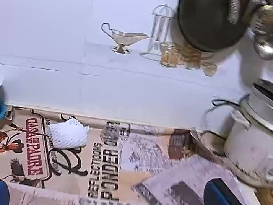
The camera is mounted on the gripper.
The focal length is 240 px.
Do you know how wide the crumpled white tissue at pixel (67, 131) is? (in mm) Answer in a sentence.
I'd estimate 106 millimetres.
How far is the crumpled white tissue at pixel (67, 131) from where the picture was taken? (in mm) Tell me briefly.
About 607 millimetres.
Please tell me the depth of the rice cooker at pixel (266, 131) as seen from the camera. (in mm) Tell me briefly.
About 508 millimetres from the camera.
